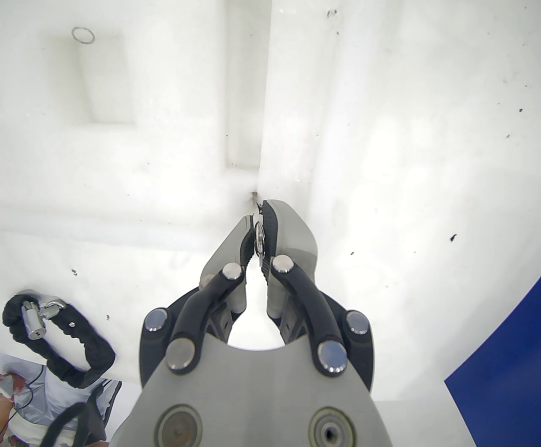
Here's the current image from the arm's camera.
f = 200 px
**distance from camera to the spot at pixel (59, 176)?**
165 millimetres

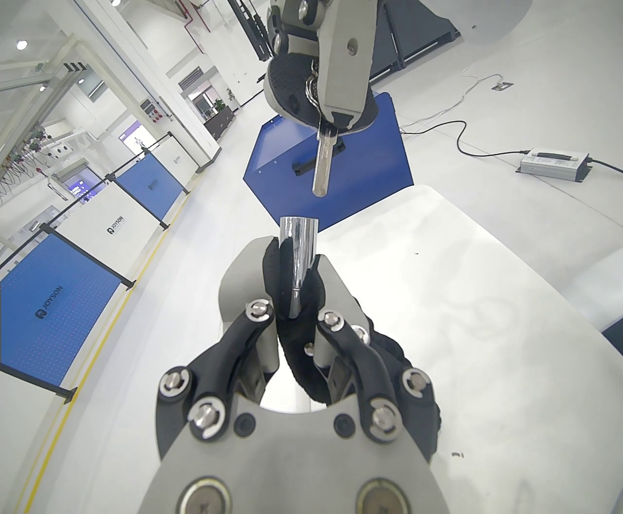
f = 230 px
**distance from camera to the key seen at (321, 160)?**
117 millimetres

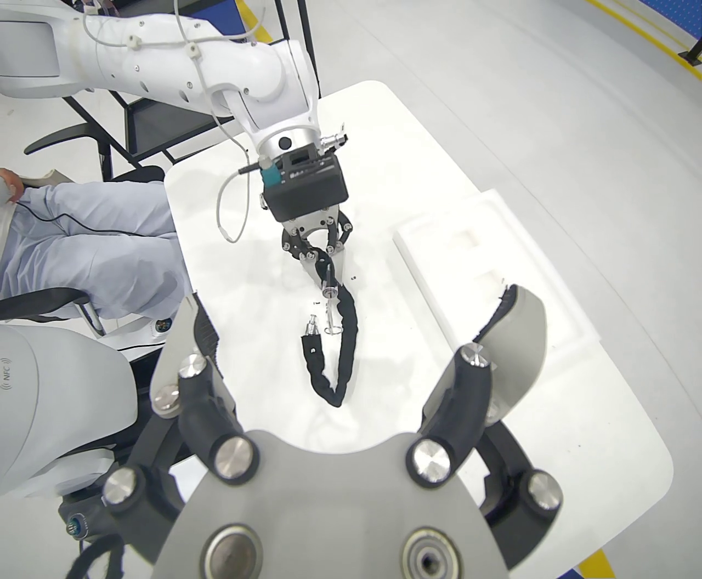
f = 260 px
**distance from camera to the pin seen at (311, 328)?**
459 millimetres

